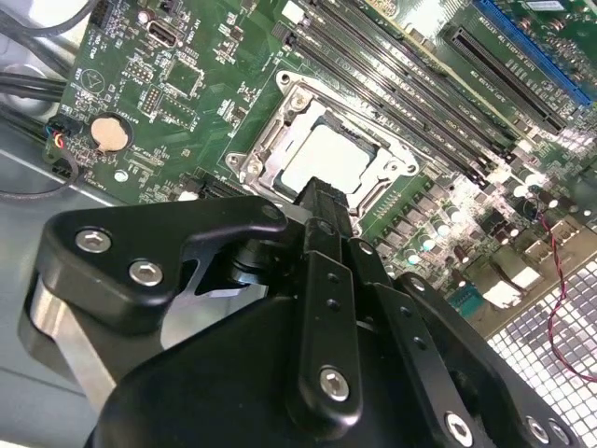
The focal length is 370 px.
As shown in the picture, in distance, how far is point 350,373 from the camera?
0.069 m

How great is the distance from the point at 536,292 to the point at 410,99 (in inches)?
6.18

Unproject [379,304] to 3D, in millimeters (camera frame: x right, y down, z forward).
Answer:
(22, 22, 98)

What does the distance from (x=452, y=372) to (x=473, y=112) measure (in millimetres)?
164

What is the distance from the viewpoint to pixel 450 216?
0.803 ft

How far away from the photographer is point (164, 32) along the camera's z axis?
176mm

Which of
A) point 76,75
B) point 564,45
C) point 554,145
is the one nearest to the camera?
point 564,45

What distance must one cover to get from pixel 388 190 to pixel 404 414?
18.2 cm

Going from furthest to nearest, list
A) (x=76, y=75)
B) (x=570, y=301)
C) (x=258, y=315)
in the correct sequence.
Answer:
(x=570, y=301) → (x=76, y=75) → (x=258, y=315)

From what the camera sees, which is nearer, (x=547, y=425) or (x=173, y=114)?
(x=547, y=425)

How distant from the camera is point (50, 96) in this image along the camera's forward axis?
21.1 centimetres

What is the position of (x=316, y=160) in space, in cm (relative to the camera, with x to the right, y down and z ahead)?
(1.2, -3.6, 21.9)

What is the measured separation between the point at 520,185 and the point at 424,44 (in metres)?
0.110

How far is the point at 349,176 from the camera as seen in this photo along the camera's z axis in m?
0.226

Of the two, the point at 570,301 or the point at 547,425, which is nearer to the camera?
the point at 547,425

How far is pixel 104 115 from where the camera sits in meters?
0.206

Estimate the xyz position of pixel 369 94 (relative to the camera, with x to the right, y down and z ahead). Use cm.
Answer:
(4.1, -7.1, 20.6)

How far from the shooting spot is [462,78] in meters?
0.205

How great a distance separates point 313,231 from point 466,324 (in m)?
0.055

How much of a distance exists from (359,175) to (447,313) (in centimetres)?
12.6

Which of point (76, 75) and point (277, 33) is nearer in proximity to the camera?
point (277, 33)

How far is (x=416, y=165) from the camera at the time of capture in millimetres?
230

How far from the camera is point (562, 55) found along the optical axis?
0.572 feet
